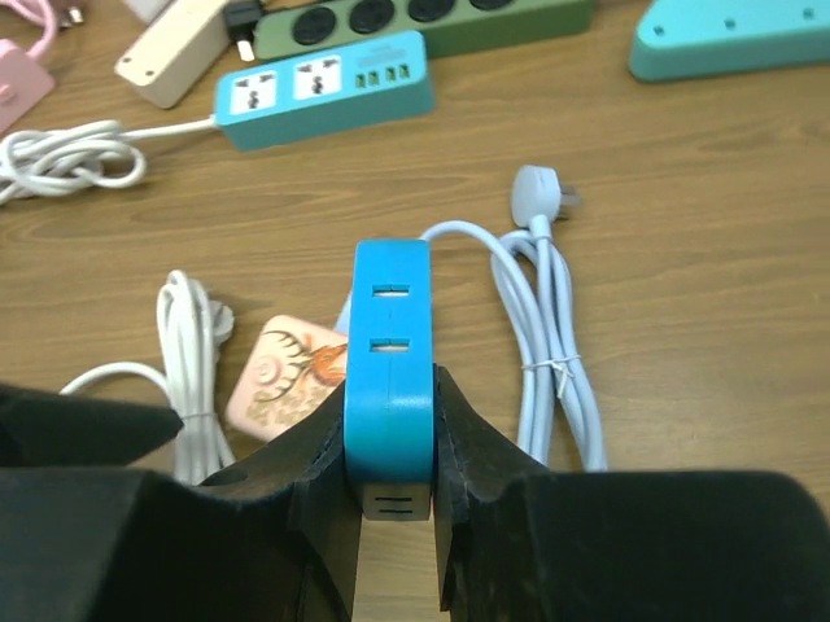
When the wrist drifts left in the image from above the pink plug at pixel (x=27, y=83), is it going away from or toward the pale blue power strip at pixel (x=372, y=80)?
A) toward
B) away from
B
To pass between the pink plug at pixel (x=27, y=83) and the pale blue power strip at pixel (x=372, y=80) without going around either, which side of the pink plug at pixel (x=27, y=83) should the fingers skim past, left or right?
A) left
B) right
B
